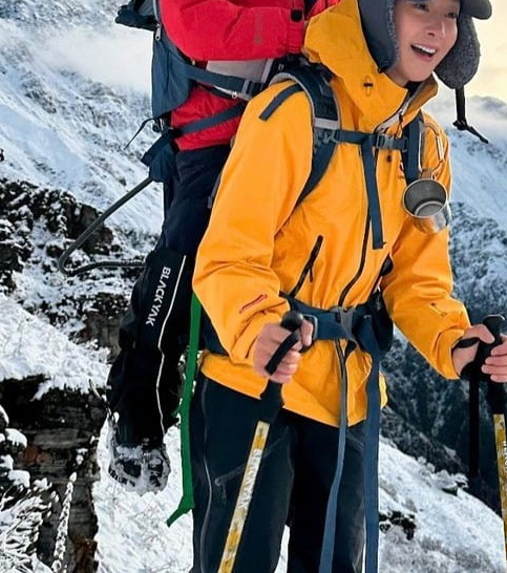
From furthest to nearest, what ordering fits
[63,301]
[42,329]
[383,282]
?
1. [63,301]
2. [42,329]
3. [383,282]

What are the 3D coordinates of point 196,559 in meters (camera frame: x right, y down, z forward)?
(-0.19, 0.90, 2.96)

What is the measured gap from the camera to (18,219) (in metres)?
23.6

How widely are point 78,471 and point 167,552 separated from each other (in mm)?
3535

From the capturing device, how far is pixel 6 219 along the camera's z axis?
76.1ft

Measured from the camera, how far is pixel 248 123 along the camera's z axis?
2826mm

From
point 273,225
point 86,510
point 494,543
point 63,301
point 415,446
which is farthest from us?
point 415,446

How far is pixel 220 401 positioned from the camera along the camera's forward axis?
2.90 m

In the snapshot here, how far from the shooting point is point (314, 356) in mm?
2912

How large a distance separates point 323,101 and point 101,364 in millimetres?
13267

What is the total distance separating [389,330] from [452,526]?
3803 cm

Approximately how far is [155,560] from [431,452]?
68.7 metres

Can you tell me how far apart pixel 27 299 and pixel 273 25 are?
1750 cm

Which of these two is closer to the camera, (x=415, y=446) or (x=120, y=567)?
(x=120, y=567)

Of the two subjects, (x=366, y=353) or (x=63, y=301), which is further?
(x=63, y=301)

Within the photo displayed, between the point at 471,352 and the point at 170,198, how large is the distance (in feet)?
4.17

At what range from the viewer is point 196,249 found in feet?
10.3

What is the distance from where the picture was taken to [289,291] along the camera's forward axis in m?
2.88

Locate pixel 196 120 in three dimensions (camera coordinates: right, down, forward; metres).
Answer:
(-0.21, -0.61, 3.23)

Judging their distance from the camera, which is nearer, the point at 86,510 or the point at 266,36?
the point at 266,36

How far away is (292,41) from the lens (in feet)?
10.2

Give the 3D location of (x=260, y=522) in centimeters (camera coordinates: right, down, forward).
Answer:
(2, 74, 282)

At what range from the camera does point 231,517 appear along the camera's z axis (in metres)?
2.76
